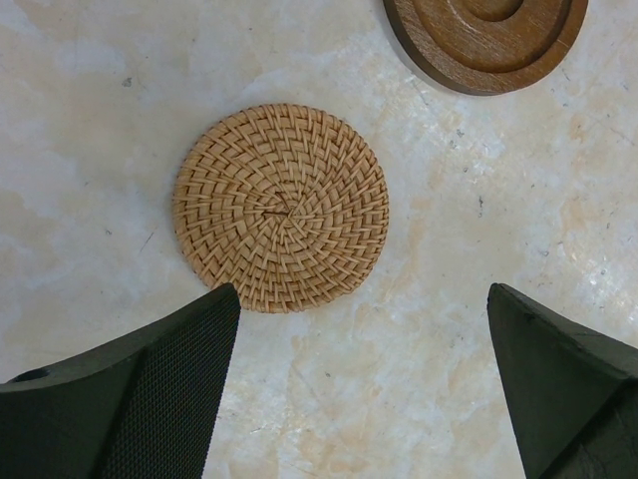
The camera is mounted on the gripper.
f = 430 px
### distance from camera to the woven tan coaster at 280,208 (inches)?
Approximately 7.8 inches.

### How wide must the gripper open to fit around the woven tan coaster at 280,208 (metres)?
Approximately 0.099 metres.

